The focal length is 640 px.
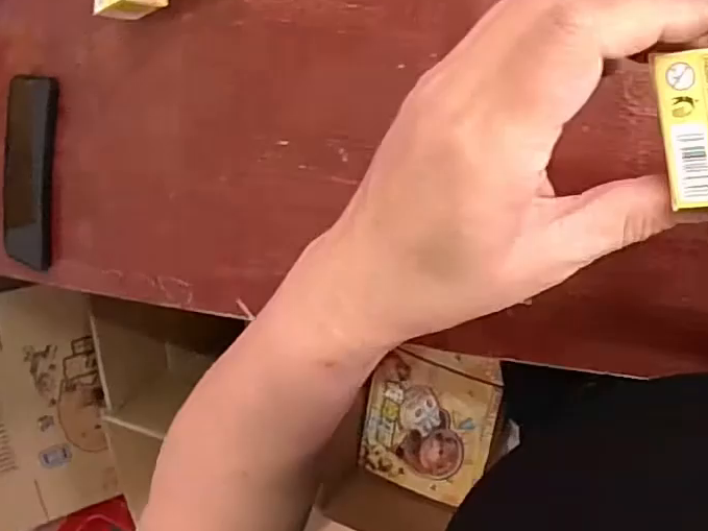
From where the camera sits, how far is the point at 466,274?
192 millimetres

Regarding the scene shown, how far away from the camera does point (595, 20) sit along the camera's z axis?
144mm

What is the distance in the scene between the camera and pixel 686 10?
14.4 cm

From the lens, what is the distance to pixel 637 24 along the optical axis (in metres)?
0.144

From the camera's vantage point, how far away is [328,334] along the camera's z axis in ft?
0.736

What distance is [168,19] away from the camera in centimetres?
43.9
